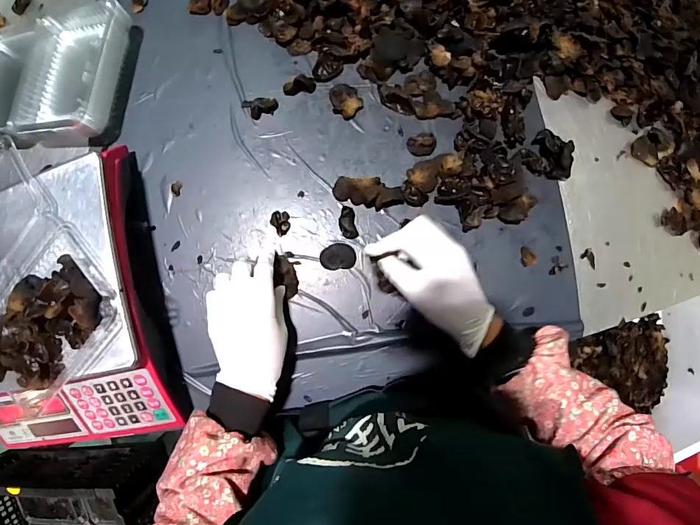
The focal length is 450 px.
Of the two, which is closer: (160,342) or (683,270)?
(160,342)

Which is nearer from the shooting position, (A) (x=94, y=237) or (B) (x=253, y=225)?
(A) (x=94, y=237)

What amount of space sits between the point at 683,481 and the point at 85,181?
0.61 metres

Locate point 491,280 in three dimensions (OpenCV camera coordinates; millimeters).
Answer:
(164, 21, 503)

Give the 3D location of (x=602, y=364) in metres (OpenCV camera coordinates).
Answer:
(0.577, 0.232, 0.896)

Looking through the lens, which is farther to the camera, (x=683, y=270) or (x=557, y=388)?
(x=683, y=270)

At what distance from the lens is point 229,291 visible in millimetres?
435

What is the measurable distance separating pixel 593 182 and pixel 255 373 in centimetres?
46.6

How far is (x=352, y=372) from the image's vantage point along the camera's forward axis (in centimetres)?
50.1

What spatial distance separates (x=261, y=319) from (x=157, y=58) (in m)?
0.37

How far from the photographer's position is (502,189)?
488 millimetres

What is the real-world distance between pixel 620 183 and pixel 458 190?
0.793ft

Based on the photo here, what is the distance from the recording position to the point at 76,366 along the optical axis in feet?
1.25

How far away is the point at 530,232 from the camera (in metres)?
0.51

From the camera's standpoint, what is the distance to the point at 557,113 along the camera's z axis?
0.52 meters

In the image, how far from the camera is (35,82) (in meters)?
0.45

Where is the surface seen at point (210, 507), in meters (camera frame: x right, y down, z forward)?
(-0.126, 0.218, 0.346)

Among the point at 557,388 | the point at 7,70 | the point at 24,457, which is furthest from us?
the point at 24,457

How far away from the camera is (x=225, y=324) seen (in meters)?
0.43

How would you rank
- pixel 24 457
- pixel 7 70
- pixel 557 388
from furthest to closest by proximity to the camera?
1. pixel 24 457
2. pixel 7 70
3. pixel 557 388

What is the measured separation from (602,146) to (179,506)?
2.102 ft

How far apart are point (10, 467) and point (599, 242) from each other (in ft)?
3.40

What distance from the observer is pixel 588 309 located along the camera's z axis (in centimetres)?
50.8
